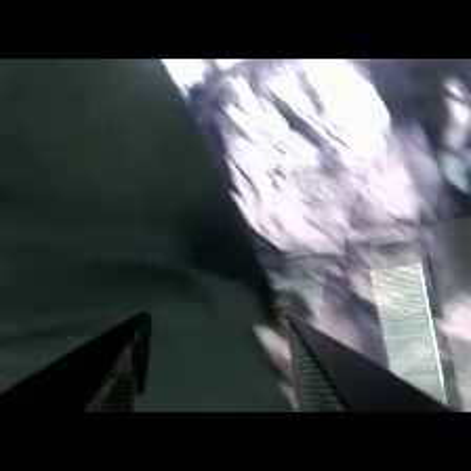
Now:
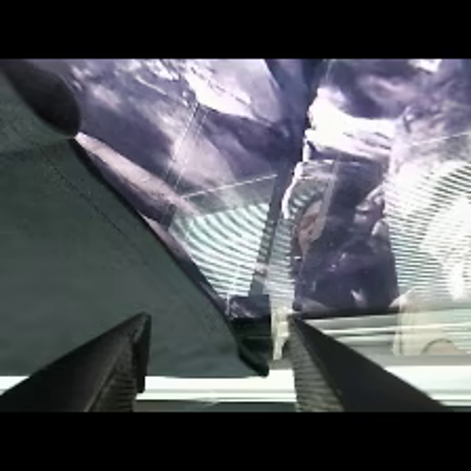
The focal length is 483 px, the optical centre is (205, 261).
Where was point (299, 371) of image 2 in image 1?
on the gripper
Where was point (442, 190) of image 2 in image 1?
out of view
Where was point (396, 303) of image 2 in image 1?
out of view
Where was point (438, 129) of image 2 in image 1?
out of view
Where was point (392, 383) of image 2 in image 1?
on the gripper
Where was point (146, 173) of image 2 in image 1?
[276, 338]
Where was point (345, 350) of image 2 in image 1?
on the gripper
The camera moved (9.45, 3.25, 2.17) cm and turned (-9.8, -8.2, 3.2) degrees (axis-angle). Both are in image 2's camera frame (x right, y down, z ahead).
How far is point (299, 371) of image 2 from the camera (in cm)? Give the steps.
Match in image 1: it moves with the camera, so can't triangulate
Depth by eye ≈ 14.8 cm
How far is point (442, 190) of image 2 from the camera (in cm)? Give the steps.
Match in image 1: out of view, so can't triangulate
Depth by eye ≈ 17.8 cm
